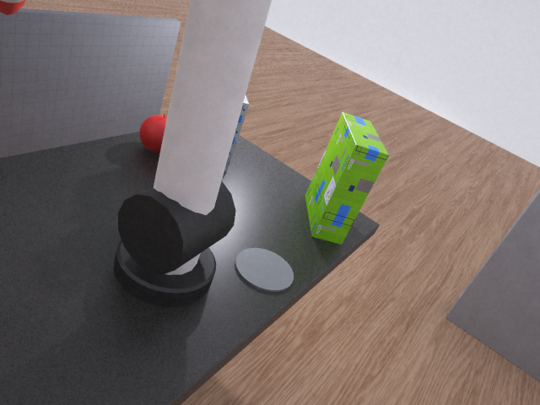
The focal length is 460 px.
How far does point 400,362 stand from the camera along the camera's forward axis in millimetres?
1604

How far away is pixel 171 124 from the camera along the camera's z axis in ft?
1.767

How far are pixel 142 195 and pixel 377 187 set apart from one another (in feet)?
7.709

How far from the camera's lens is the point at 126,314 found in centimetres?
60.1

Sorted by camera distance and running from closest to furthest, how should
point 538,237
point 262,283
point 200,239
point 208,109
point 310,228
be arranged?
point 208,109 → point 200,239 → point 262,283 → point 310,228 → point 538,237

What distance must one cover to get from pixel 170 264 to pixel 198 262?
9.4 cm

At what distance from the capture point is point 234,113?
1.754 ft

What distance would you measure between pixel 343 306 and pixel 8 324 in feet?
4.506

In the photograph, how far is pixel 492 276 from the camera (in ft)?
5.763

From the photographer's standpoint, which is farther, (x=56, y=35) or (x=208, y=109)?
(x=56, y=35)

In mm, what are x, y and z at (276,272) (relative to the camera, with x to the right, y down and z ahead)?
(11, 117, 768)

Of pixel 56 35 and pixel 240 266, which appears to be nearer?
pixel 240 266

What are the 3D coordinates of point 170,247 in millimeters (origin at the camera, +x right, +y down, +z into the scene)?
(-124, 56, 576)

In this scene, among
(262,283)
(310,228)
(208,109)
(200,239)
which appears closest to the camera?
(208,109)

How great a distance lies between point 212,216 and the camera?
614 mm

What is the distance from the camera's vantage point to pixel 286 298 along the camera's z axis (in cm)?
73.1

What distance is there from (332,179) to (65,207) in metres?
0.469

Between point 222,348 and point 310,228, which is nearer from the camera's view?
point 222,348

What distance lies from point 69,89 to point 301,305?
1.057 m

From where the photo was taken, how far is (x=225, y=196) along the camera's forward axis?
644 mm

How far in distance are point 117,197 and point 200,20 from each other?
418 mm

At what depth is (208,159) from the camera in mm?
550

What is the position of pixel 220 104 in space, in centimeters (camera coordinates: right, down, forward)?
(-5.5, -11.0, 51.5)
